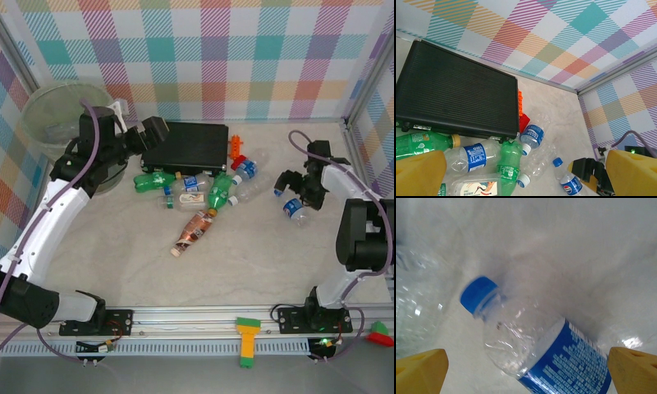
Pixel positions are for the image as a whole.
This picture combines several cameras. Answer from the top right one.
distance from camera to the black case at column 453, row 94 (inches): 14.7
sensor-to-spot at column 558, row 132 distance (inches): 25.4
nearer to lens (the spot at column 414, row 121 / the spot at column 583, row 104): spot at column 414, row 121
